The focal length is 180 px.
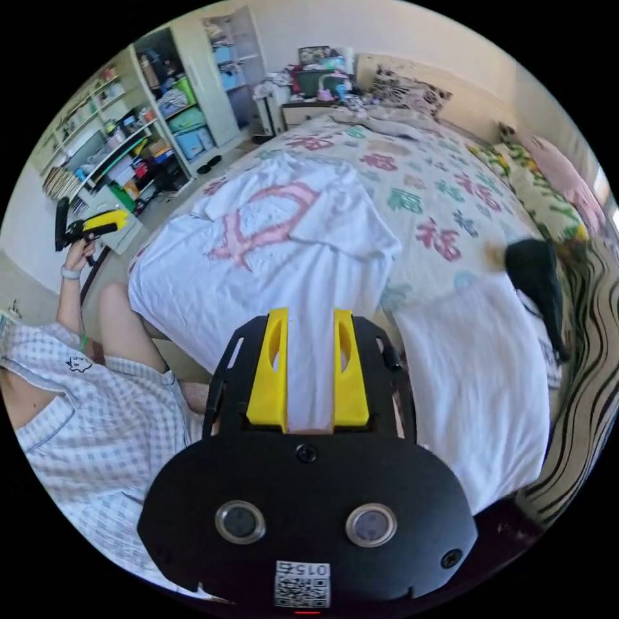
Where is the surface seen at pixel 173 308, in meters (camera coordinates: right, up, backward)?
(-0.302, 0.010, -0.336)

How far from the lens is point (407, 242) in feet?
1.084

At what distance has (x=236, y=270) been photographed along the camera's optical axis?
0.347 m

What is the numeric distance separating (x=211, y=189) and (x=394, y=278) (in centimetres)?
63.2

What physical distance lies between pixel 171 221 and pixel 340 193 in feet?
1.602

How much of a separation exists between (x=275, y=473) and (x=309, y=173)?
0.602 meters

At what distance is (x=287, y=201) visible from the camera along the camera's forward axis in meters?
0.399

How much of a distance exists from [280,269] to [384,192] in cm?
34.8

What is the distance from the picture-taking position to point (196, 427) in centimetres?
34.0

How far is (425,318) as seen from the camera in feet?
0.622

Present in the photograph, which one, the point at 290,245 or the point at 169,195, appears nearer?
the point at 290,245

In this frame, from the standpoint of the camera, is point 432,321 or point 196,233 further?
point 196,233

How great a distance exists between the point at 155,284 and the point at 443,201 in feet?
2.627

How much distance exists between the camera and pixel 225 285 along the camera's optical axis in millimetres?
336

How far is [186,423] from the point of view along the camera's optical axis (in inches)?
13.26

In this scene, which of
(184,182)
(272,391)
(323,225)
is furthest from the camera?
(184,182)

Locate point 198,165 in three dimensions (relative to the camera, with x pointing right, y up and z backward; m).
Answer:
(-1.288, 1.703, -1.444)

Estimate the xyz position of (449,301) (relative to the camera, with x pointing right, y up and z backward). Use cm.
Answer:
(16.5, 1.4, -17.9)

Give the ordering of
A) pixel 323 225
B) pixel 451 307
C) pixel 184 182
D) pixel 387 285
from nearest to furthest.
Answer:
pixel 451 307 < pixel 387 285 < pixel 323 225 < pixel 184 182

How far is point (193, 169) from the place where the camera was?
1408 millimetres

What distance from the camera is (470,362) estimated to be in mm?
144

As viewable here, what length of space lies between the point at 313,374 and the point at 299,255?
222 millimetres

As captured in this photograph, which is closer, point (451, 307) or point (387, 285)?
point (451, 307)
